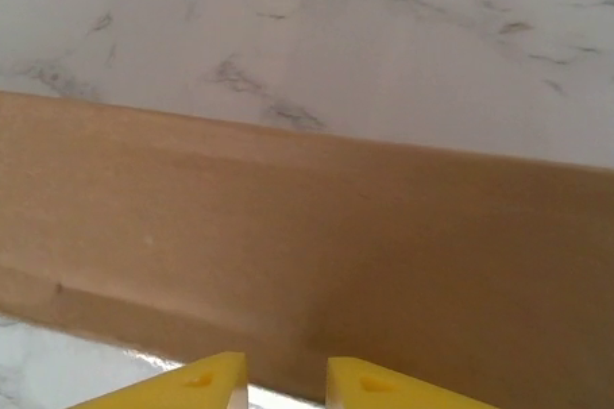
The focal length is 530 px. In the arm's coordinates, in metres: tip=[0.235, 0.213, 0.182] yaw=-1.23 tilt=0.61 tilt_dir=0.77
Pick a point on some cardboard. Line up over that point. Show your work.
Cardboard: pixel (547, 292)
Spot straight below the gripper: (308, 362)
Error right in the image ≈ 0.046 m
Error up in the image ≈ 0.015 m
Image right, in the arm's axes = (cos(yaw), sin(yaw)) = (cos(-1.23), sin(-1.23)) = (0.334, -0.942)
Image up, in the arm's axes = (-sin(yaw), cos(yaw)) = (0.942, 0.334)
Move = error right × image right + error up × image up = 0.046 × (0.334, -0.942) + 0.015 × (0.942, 0.334) = (0.029, -0.038) m
New position = tip + move = (0.235, 0.213) + (0.029, -0.038) = (0.264, 0.175) m
Length of the move = √(0.029² + (-0.038)²) = 0.048 m
Lined up before the move (within 0.02 m)? 0.048 ≥ 0.02, so no
